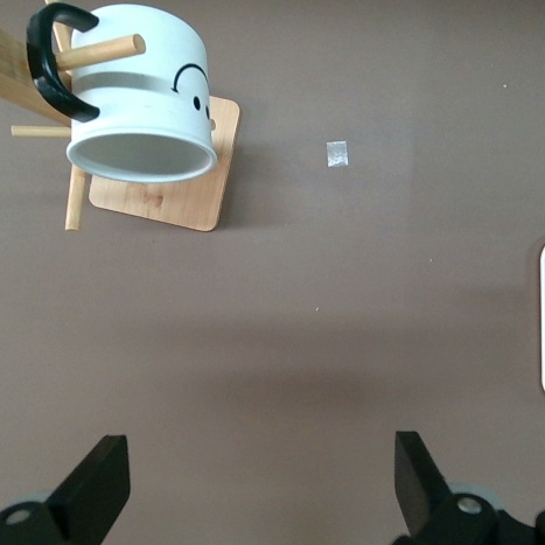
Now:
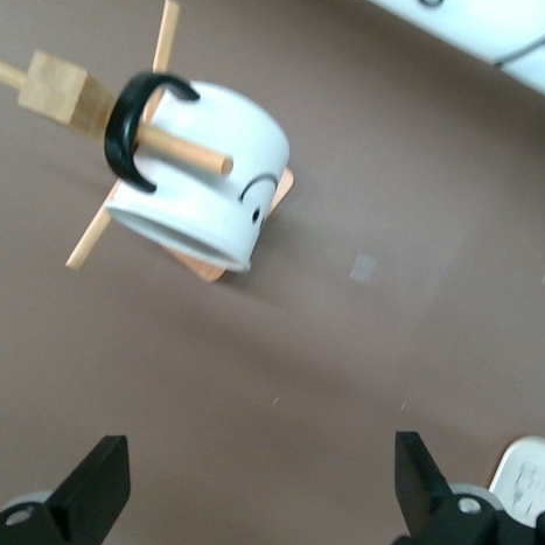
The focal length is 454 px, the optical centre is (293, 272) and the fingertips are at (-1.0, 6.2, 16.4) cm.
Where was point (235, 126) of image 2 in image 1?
[139, 28]
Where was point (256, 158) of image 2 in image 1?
[172, 49]
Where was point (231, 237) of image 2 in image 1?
[182, 126]
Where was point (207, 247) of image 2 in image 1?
[170, 155]
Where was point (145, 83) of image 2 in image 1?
[41, 13]
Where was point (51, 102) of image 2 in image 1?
out of view
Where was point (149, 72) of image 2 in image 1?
[44, 7]
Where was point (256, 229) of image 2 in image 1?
[203, 117]
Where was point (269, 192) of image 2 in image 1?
[200, 81]
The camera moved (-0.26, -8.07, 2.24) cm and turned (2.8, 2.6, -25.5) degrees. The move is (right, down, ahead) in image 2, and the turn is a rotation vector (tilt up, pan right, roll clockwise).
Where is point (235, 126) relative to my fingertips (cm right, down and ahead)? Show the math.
Match in image 1: (139, 28)
Lens distortion: small
With the camera's turn undone = (139, 28) rotated by (-2.8, -2.6, 25.5) degrees = (235, 7)
Parallax in y = 7 - 126 = -119 px
Pixels from centre = 7 - 272 = -265 px
Depth = (focal length * move down - pixels from centre * move ahead) / parallax = (454 * (-8.07) - (-265) * 2.24) / (-119) = (-3663.78 - (-593.6)) / (-119) = -3070.18 / (-119) = 25.8 cm
Right of the camera = (x - centre x) * depth / focal length = (235 - 293) * 25.8 / 454 = -3.3 cm
Down from the camera = (y - centre y) * depth / focal length = (126 - 272) * 25.8 / 454 = -8.3 cm
From the fingertips = (right, down, depth) - fingertips = (-3.3, -8.3, 25.8) - (-1.0, 6.2, 16.4) = (-2.3, -14.5, 9.4) cm
Between the fingers? no
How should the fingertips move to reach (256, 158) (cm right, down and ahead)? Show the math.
Match in image 1: (172, 49)
Lens distortion: small
With the camera's turn undone = (172, 49) rotated by (-2.8, -2.6, 25.5) degrees = (255, 40)
Parallax in y = 40 - 158 = -118 px
Pixels from centre = 40 - 272 = -232 px
Depth = (focal length * move down - pixels from centre * move ahead) / parallax = (454 * (-8.07) - (-232) * 2.24) / (-118) = (-3663.78 - (-519.68)) / (-118) = -3144.1 / (-118) = 26.6 cm
Right of the camera = (x - centre x) * depth / focal length = (256 - 293) * 26.6 / 454 = -2.2 cm
Down from the camera = (y - centre y) * depth / focal length = (158 - 272) * 26.6 / 454 = -6.7 cm
From the fingertips = (right, down, depth) - fingertips = (-2.2, -6.7, 26.6) - (-1.0, 6.2, 16.4) = (-1.2, -12.9, 10.2) cm
Between the fingers? no
